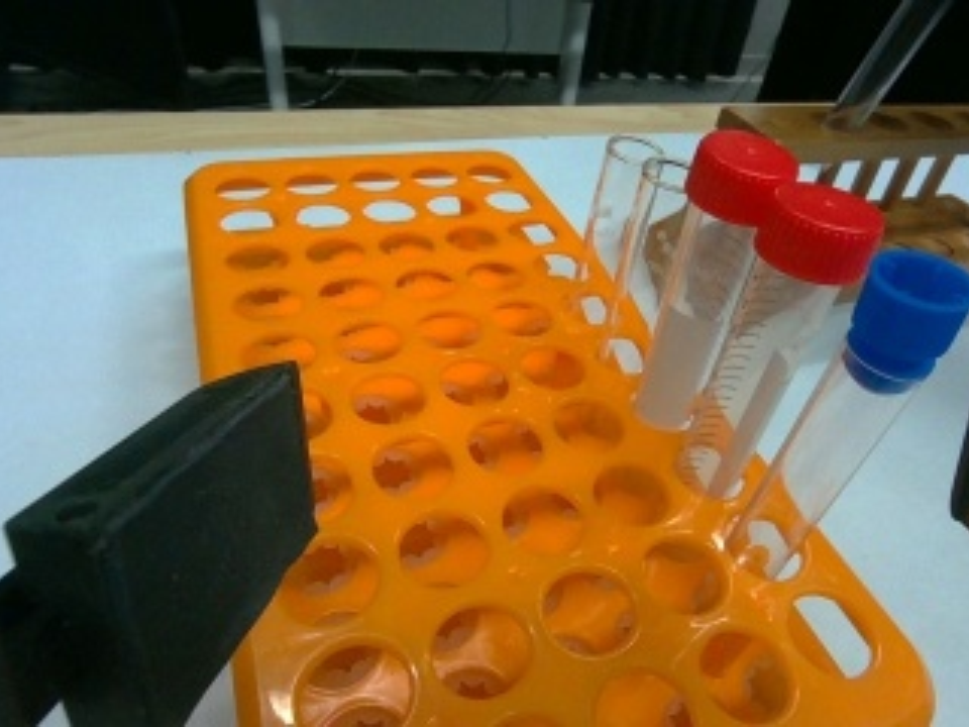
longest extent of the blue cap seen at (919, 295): 0.023m
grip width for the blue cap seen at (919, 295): 0.015m
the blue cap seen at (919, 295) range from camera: 0.103m
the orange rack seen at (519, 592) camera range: 0.130m
